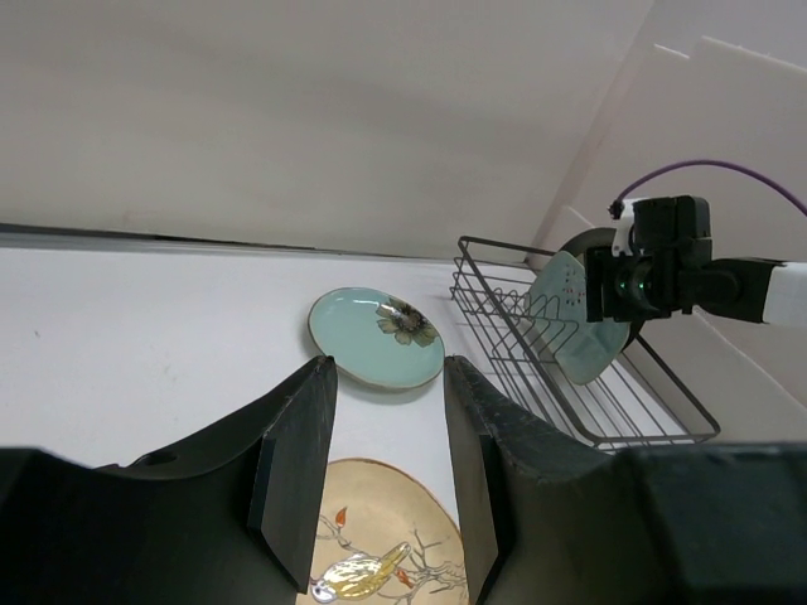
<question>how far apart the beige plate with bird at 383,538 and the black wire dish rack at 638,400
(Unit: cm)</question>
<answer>Approximately 56.0 cm.</answer>
